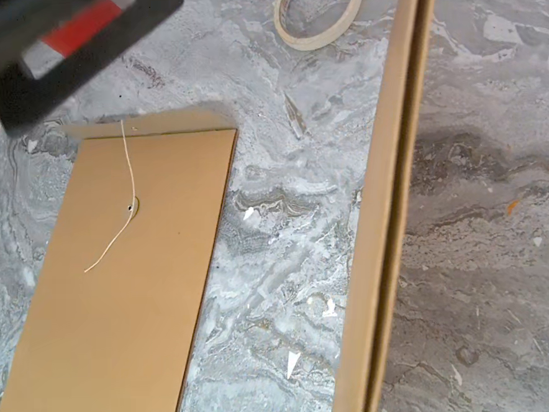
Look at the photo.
Prompt: please estimate depth for pixel (478, 342)
(A) 10 inches
(B) 6 inches
(C) 2 inches
(D) 3 inches
Response: A

Prompt: Tell me the distance from the camera to pixel (492, 46).
(A) 19 inches
(B) 8 inches
(C) 12 inches
Response: C

Prompt: Compared with pixel (131, 356), is pixel (20, 337) closer to the camera?
(A) No
(B) Yes
Response: A

Prompt: From the camera, how far is pixel (264, 212)?
(A) 1 inch
(B) 15 inches
(C) 7 inches
(D) 3 inches
Response: B

Prompt: What's the camera's distance to pixel (177, 278)?
(A) 16 inches
(B) 26 inches
(C) 41 inches
(D) 10 inches
Response: A

Prompt: i need the depth for pixel (102, 278)
(A) 19 inches
(B) 27 inches
Response: A

